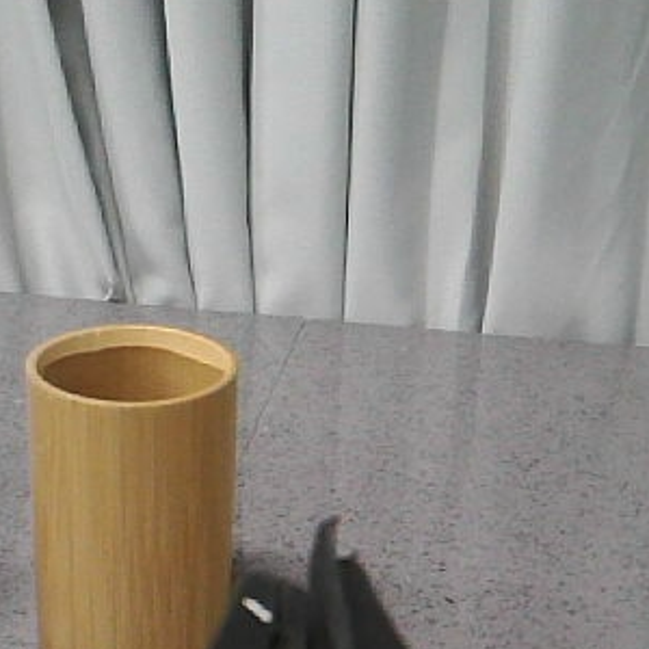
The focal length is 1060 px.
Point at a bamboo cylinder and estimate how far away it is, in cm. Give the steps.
Location: (104, 472)
Opposite edges: (33, 511), (232, 511)
Size in the image = 232 - 33 = 199 px
Actual size ≈ 7.7 cm
Depth = focal length × actual size / size in the image = 1060 × 7.7 / 199 = 41.0 cm
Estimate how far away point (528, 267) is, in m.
0.798
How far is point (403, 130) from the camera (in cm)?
77.9
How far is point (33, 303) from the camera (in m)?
0.853
